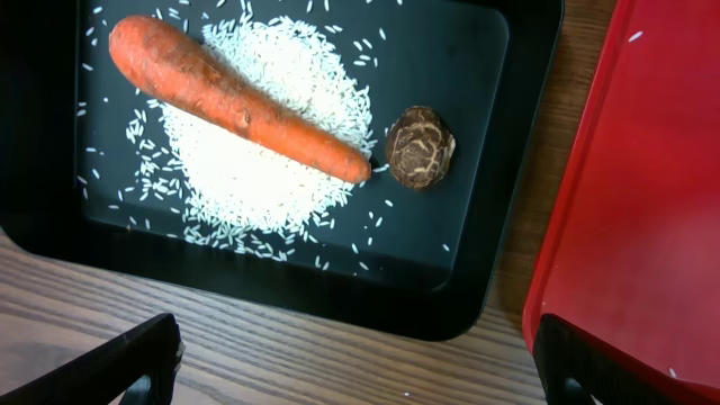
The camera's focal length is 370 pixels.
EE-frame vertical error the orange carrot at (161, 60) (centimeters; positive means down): -5.7
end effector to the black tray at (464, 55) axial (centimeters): 14.2
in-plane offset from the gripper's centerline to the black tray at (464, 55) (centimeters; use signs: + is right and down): (5.7, -5.7)
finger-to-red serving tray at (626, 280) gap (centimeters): 19.7
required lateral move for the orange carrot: left
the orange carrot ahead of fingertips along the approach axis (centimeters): 11.7
